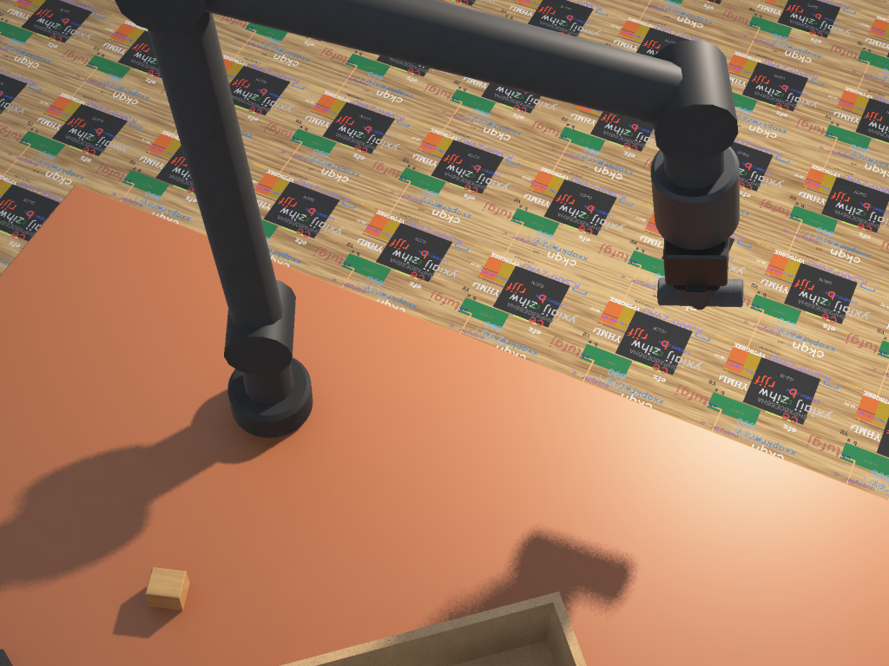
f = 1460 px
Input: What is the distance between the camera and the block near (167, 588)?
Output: 1.20 metres
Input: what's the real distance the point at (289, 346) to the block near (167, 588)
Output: 0.22 metres
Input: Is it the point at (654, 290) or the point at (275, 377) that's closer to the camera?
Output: the point at (275, 377)
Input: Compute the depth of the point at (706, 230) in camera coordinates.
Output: 1.08 metres
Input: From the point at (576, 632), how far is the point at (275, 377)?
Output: 0.34 metres
